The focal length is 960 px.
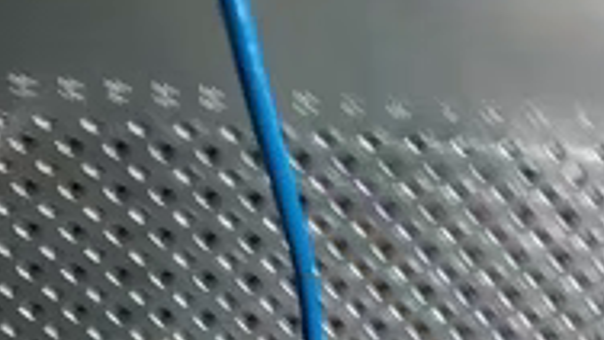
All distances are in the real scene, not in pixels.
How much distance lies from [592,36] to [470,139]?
0.06 meters

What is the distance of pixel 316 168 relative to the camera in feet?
1.39

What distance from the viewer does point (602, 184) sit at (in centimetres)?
42.1

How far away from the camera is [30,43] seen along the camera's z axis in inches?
16.34

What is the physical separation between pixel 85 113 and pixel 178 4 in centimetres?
6.2

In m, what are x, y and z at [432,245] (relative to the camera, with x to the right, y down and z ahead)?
(0.059, 0.034, 0.432)

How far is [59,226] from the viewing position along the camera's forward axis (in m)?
0.44

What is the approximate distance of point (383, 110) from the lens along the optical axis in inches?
16.37

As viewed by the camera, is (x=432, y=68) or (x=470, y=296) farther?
(x=470, y=296)

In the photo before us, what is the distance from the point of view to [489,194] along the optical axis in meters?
0.42

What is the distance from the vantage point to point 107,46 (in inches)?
16.30

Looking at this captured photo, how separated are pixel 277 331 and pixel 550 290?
5.01 inches

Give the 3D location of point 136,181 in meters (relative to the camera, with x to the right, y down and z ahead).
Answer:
(-0.073, 0.005, 0.429)

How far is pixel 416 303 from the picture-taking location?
43.9 centimetres

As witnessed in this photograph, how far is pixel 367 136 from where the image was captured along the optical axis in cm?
42.0

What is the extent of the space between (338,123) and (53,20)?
12.5 centimetres

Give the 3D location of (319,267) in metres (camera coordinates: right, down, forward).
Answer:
(0.008, 0.045, 0.439)

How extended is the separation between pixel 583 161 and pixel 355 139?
99 millimetres

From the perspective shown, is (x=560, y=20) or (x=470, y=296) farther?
(x=470, y=296)

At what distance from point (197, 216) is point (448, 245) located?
0.11 metres
